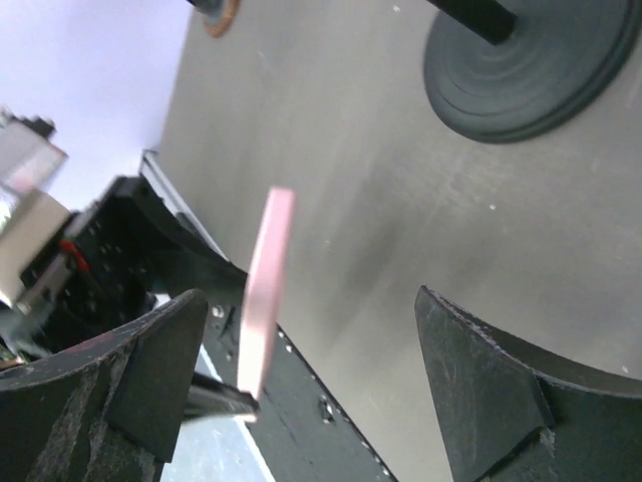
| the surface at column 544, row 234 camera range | 20.7 cm |
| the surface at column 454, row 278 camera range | 24.5 cm |
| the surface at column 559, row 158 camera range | 20.4 cm |
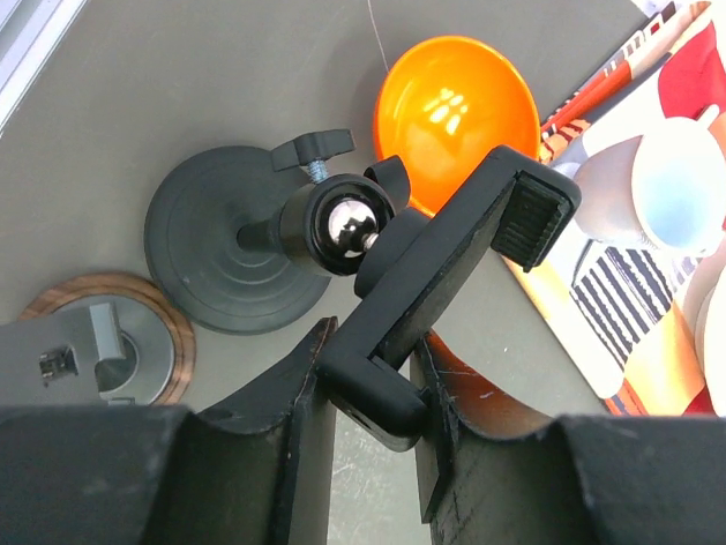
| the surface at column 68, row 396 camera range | 18.3 cm |
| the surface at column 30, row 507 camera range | 3.1 cm |
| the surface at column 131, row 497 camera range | 3.1 cm |
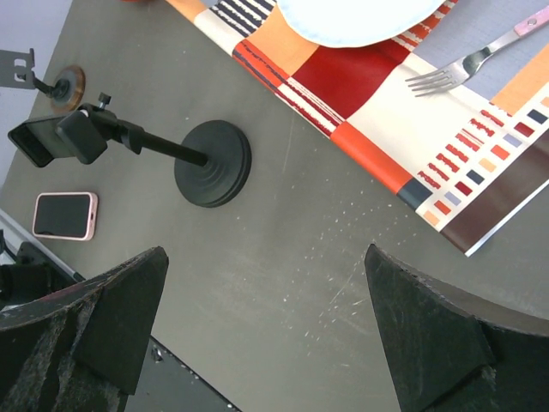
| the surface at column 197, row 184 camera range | 42.4 cm |
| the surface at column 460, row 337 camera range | 7.7 cm |
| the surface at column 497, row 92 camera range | 30.1 cm |
